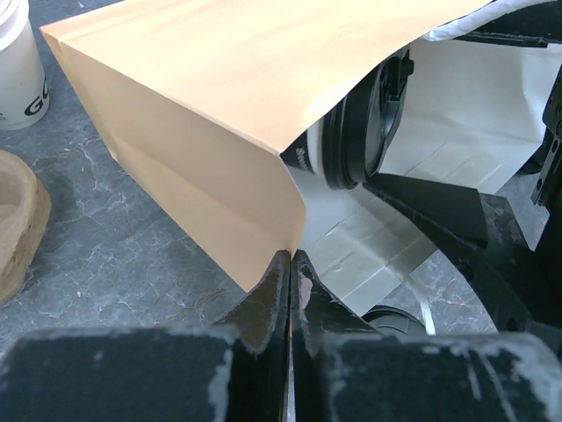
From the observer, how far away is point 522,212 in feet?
1.460

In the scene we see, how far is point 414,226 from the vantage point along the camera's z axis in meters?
0.216

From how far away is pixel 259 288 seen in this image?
0.102 m

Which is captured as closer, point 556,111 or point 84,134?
point 556,111

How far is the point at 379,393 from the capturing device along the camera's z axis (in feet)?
0.096

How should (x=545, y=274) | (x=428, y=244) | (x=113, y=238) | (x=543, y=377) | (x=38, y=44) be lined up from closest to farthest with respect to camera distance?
(x=543, y=377), (x=545, y=274), (x=428, y=244), (x=113, y=238), (x=38, y=44)

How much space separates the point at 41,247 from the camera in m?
0.308

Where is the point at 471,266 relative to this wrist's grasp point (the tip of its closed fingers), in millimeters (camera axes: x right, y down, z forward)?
(78, 5, 10)

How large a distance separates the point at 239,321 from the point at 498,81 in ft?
0.765

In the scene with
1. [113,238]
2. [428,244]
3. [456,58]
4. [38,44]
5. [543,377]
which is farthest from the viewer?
[38,44]

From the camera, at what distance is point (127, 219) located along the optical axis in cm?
33.3

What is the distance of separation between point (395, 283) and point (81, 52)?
7.48 inches

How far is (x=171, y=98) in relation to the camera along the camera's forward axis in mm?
135

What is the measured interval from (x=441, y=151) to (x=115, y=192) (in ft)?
0.877

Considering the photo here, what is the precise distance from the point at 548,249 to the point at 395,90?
0.101 metres

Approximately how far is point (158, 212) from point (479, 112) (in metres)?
0.267

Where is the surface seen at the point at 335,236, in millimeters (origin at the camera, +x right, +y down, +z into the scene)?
(32, 15, 219)

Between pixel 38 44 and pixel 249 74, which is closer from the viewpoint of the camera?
pixel 249 74

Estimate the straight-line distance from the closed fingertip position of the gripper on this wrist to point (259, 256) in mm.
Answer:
21

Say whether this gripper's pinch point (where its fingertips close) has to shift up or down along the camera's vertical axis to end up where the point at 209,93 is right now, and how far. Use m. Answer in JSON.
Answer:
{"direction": "up", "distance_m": 0.059}

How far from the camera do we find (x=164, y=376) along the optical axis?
0.101ft

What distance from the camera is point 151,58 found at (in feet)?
0.513

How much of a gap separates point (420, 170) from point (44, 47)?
349 mm

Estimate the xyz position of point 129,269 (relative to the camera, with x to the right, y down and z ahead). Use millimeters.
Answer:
(-127, 49, 323)

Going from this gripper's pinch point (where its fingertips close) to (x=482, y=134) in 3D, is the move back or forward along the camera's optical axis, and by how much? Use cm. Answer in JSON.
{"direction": "forward", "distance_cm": 9.7}

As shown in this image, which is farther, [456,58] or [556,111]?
[456,58]

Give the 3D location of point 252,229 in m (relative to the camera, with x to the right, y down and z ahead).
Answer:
(-0.011, 0.008, 0.155)
